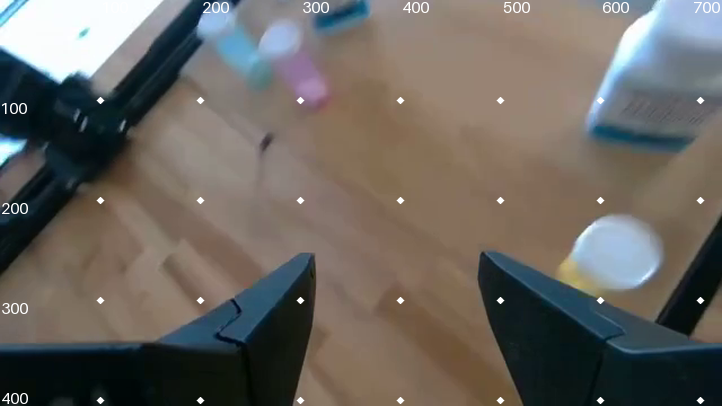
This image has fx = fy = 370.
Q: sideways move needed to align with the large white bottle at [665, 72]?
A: Right by 11.2 cm.
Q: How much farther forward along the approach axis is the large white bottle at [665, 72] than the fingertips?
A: 6.4 cm.
